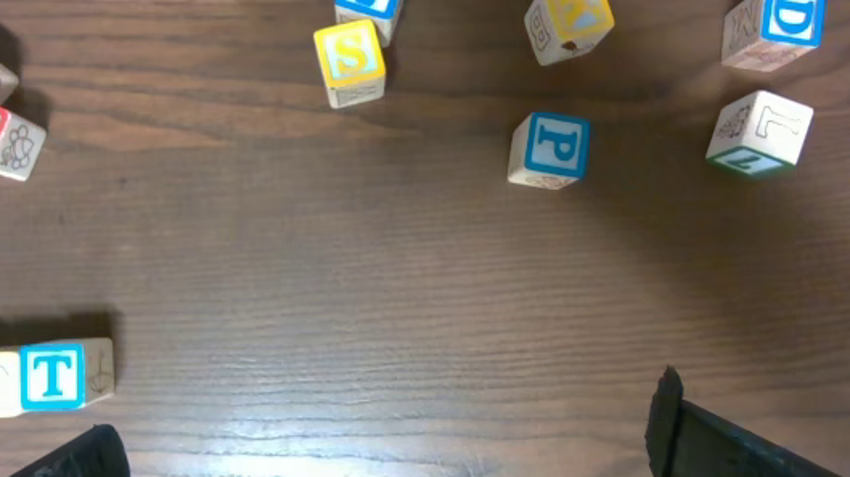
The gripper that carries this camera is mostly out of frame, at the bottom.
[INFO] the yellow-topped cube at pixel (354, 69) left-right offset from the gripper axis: 1.3cm left.
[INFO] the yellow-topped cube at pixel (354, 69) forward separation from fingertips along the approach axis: 19.7cm.
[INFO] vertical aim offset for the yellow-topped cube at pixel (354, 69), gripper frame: 5.5cm up.
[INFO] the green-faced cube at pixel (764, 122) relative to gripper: 19.0cm right, 3.1cm up, 19.4cm forward.
